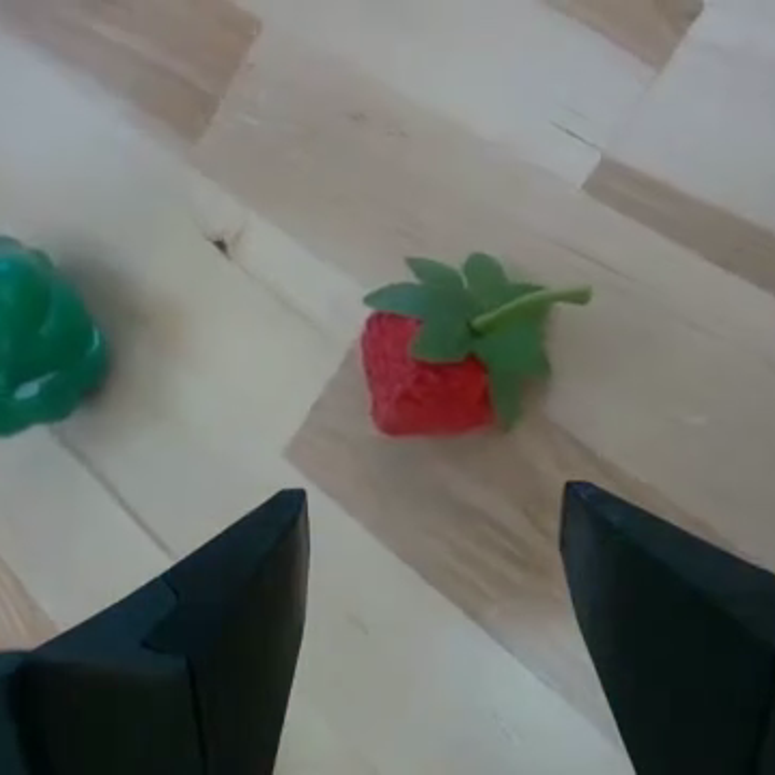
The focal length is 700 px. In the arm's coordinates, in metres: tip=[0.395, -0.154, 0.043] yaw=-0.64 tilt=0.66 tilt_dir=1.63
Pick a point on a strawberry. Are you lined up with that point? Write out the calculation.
Strawberry: pixel (427, 371)
Spot straight below the gripper: (513, 510)
Offset right in the image ≈ -0.007 m
Offset up in the image ≈ 0.026 m
Image right, in the arm's axes = (cos(yaw), sin(yaw)) = (cos(-0.64), sin(-0.64)) = (0.802, -0.597)
Image up, in the arm's axes = (-sin(yaw), cos(yaw)) = (0.597, 0.802)
Move = offset right × image right + offset up × image up = -0.007 × (0.802, -0.597) + 0.026 × (0.597, 0.802) = (0.010, 0.025) m
New position = tip + move = (0.395, -0.154) + (0.010, 0.025) = (0.405, -0.129) m
Distance to move = √(0.010² + 0.025²) = 0.027 m
Lined up (within 0.02 m)? 0.027 ≥ 0.02, so no
